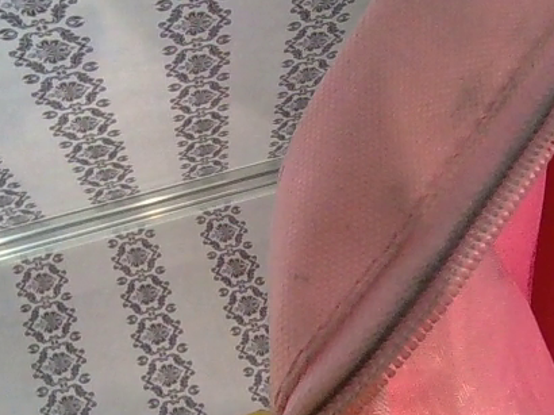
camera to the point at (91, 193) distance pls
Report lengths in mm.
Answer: 738 mm
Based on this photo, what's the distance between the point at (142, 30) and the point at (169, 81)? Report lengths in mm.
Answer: 84 mm
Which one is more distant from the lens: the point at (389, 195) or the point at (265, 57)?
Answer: the point at (265, 57)
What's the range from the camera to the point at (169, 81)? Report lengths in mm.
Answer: 583 mm
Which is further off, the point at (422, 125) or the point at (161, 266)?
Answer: the point at (161, 266)
